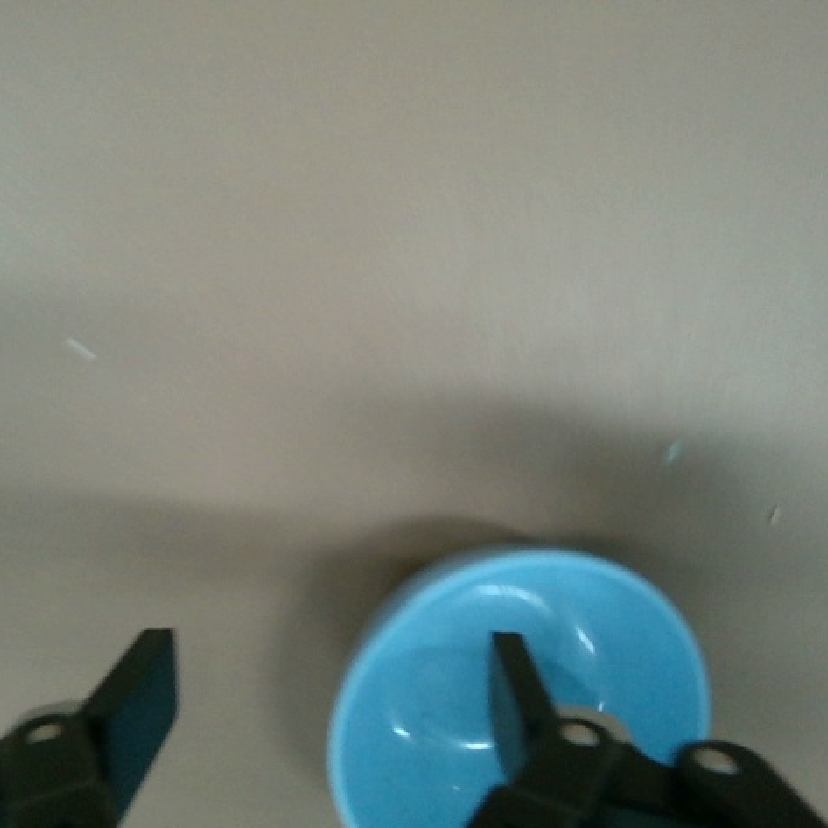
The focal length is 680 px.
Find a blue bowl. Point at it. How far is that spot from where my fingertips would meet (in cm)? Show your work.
Where the fingertips would meet: pixel (330, 684), depth: about 16.4 cm
Blue bowl: pixel (412, 751), depth: about 24.3 cm
Forward = object depth - fingertip depth = 24.3 - 16.4 = 7.9 cm
Right of the fingertips: about 2.4 cm
Down from the fingertips: about 5.4 cm
Distance = sqrt(forward^2 + right^2 + down^2) = sqrt(7.9^2 + 2.4^2 + 5.4^2) = 9.9 cm
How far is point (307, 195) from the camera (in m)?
0.23
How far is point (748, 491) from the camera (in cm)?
27.5
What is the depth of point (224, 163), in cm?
22.8
